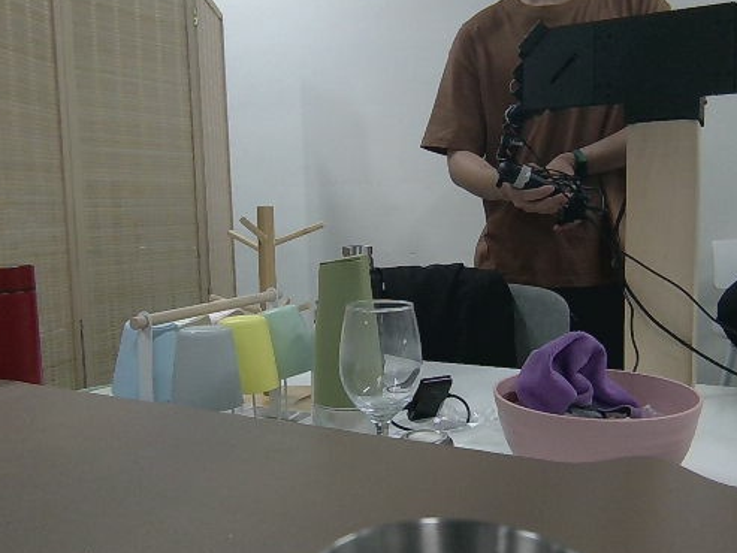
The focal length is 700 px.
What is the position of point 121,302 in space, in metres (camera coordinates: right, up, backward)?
(-0.633, -0.068, -1.801)

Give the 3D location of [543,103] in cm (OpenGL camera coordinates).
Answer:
(26.5, 26.2, -105.2)

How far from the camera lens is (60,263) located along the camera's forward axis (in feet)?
5.380

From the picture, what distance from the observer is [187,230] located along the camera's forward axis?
195.9 cm

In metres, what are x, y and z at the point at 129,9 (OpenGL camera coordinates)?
(-0.611, 0.683, -1.801)

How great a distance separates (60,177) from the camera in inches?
64.39

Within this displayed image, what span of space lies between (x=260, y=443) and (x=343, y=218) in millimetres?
2190

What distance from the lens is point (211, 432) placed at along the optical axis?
1.844 feet

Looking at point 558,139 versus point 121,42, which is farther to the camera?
point 121,42

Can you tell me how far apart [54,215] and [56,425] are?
1.155 meters

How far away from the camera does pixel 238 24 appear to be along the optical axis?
283.0 centimetres

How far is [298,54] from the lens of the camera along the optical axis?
272.8cm

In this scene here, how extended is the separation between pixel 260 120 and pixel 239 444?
2.429 m

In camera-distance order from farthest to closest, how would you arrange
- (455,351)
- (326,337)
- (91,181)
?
1. (91,181)
2. (455,351)
3. (326,337)

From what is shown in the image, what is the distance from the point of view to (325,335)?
2.262 ft

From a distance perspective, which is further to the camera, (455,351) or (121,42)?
(121,42)

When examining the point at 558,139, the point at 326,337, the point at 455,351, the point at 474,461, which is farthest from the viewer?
the point at 558,139

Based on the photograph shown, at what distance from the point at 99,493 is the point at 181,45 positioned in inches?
67.33

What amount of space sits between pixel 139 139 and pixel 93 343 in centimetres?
53.6

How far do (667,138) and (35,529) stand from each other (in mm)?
907

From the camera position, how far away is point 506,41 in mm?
1450

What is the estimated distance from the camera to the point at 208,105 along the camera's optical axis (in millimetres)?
2091
